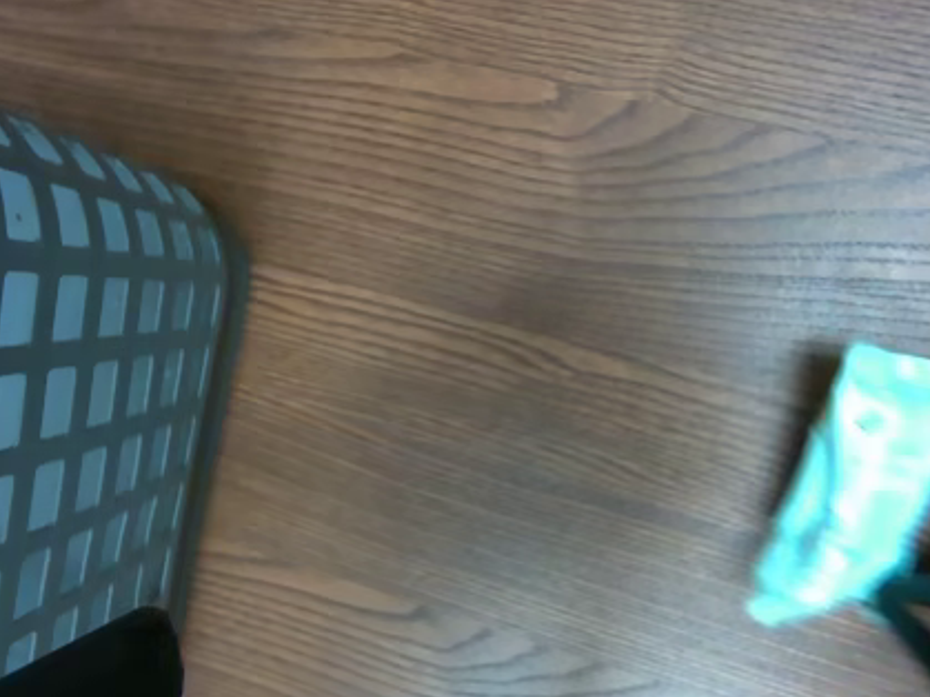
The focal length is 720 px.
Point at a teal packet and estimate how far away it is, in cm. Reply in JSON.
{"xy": [888, 429], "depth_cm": 31.6}
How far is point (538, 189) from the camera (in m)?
0.363
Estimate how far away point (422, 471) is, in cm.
39.3
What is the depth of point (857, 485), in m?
0.320
